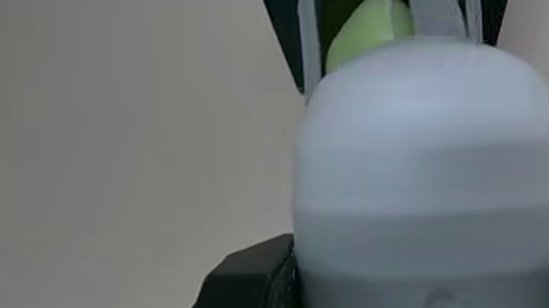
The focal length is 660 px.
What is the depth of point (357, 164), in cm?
8.3
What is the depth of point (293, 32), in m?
0.150
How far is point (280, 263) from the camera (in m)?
0.082
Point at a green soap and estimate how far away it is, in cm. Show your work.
Position in the image: (380, 19)
Opposite edges: (331, 42), (408, 9)
Apparent size = sqrt((408 - 331)^2 + (42 - 9)^2) = 84 px
Actual size: about 1.8 cm
Depth = focal length * actual size / apparent size = 660 * 1.8 / 84 = 14.1 cm
